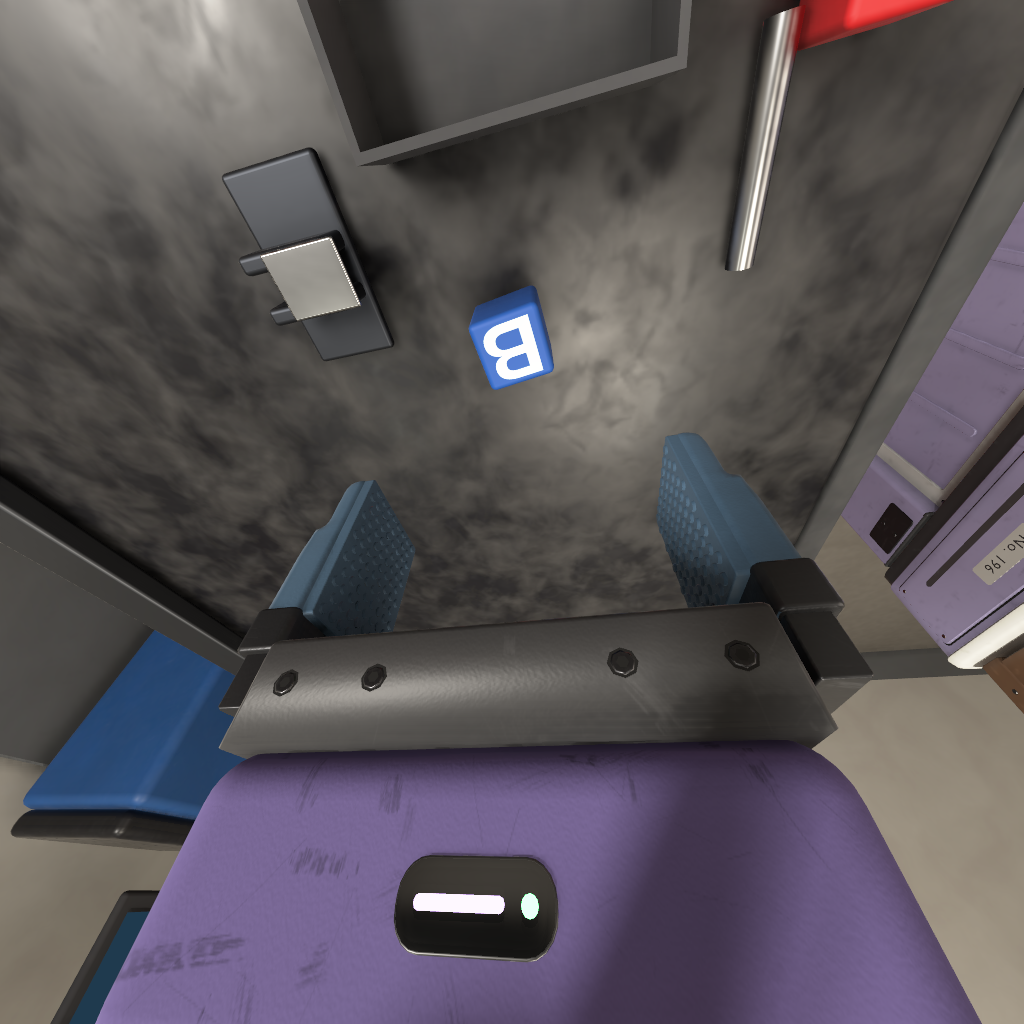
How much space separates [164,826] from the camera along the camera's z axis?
53.82 inches

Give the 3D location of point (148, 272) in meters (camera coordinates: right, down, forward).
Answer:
(-0.250, -0.165, 0.252)

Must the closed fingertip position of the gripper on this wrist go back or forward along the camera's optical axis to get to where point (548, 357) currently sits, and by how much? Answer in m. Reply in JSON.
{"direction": "forward", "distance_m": 0.109}

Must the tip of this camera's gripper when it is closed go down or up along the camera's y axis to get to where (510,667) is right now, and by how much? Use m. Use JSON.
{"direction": "down", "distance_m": 0.030}

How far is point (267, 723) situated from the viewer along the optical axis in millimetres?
63

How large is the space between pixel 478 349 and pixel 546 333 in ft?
0.155

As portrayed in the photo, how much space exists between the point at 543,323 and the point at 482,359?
45 millimetres

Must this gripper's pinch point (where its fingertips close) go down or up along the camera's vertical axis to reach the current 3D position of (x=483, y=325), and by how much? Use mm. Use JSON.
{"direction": "up", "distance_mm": 112}

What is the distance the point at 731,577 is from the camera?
0.250ft

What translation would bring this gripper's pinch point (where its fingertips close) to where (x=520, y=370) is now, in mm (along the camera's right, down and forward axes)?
(2, -91, 115)

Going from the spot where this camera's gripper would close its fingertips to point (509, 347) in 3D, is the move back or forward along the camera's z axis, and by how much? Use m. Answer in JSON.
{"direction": "forward", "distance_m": 0.105}

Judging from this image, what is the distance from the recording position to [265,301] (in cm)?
26.3

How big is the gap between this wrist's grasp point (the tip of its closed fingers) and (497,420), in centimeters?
20.9

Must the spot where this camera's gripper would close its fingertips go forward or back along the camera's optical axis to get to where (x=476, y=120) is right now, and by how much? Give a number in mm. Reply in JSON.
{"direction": "forward", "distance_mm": 33}

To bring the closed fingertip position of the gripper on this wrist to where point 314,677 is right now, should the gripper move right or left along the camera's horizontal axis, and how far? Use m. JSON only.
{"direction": "left", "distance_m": 0.040}

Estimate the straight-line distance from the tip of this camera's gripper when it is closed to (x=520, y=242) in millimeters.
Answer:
199

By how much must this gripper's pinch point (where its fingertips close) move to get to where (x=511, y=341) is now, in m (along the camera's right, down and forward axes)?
(-0.004, -0.105, 0.102)

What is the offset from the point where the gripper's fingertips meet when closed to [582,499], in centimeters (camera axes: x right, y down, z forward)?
(7.1, -0.9, 25.7)

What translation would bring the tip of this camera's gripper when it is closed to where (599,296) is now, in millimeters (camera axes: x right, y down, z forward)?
(58, -146, 124)

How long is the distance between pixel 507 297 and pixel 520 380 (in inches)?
2.15
